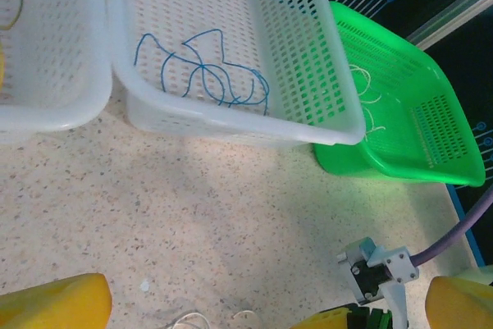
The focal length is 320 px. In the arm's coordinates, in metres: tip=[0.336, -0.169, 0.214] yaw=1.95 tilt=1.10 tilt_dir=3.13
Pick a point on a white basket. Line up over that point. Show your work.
White basket: pixel (276, 24)
Going straight down, the gripper lands at: (105, 324)
Gap right in the image ≈ 0.125 m
Gap up in the image ≈ 0.390 m
Image right, in the arm's axes = (cos(yaw), sin(yaw)) = (cos(1.95), sin(1.95)) = (-0.370, 0.929)
Image up, in the arm's axes = (-sin(yaw), cos(yaw)) = (-0.929, -0.370)
Move = gap right · image right + gap up · image up = 0.125 · (-0.370, 0.929) + 0.390 · (-0.929, -0.370) = (-0.409, -0.028) m
Goal = tip + move = (0.336, -0.169) + (-0.409, -0.028) = (-0.073, -0.197) m
Length of the move = √((-0.409)² + (-0.028)²) = 0.410 m
Lined up already (within 0.02 m)? 0.410 ≥ 0.02, so no
